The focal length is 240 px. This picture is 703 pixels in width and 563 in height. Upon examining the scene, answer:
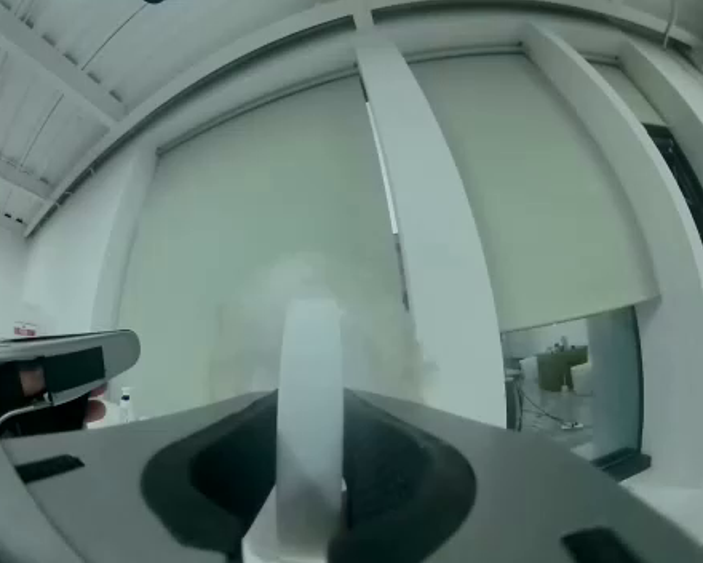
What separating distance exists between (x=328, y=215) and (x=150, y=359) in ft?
3.758

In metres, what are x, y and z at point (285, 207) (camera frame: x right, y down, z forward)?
(-0.288, -0.328, 1.006)

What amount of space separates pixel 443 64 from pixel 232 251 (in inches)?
59.39

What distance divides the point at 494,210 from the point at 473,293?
40.8 cm

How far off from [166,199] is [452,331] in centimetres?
169.0

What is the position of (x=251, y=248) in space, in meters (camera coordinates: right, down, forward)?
(-0.434, -0.142, 0.990)

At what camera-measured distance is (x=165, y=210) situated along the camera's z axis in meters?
1.205

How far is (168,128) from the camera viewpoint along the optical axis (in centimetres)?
125.4

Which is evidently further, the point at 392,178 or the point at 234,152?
the point at 234,152

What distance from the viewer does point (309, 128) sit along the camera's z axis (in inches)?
43.38

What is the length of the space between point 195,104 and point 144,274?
1.142 m

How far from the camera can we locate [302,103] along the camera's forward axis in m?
1.170

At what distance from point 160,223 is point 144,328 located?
0.643m

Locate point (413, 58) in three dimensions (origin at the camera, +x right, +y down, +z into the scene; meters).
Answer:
(0.380, -1.242, 1.055)

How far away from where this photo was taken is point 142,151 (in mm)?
1269

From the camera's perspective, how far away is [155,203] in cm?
125.2

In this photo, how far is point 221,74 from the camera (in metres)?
1.127

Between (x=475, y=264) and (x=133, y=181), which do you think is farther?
(x=133, y=181)

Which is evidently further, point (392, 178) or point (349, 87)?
point (349, 87)

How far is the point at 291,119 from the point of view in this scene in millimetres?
1150

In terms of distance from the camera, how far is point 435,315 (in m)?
0.628
